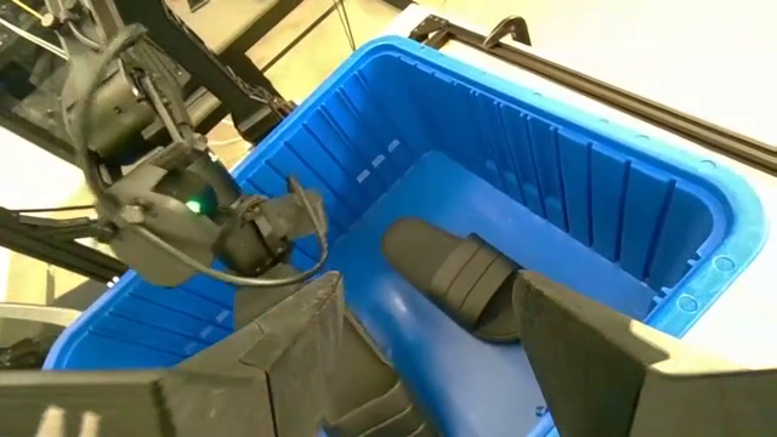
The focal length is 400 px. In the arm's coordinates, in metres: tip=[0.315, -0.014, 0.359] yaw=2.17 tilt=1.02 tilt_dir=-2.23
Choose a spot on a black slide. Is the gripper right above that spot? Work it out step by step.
Black slide: pixel (452, 266)
Going straight down, the gripper lands at: (572, 425)
Offset right in the picture ≈ -0.091 m
Offset up in the picture ≈ 0.168 m
Picture right, in the arm's axes = (cos(yaw), sin(yaw)) = (cos(2.17), sin(2.17)) = (-0.564, 0.826)
Picture up, in the arm's axes = (-sin(yaw), cos(yaw)) = (-0.826, -0.564)
Move = offset right × picture right + offset up × picture up = -0.091 × (-0.564, 0.826) + 0.168 × (-0.826, -0.564) = (-0.087, -0.170) m
New position = tip + move = (0.315, -0.014) + (-0.087, -0.170) = (0.228, -0.184) m
Distance to move = √((-0.087)² + (-0.170)²) = 0.191 m
Lined up (within 0.02 m)? 0.191 ≥ 0.02, so no
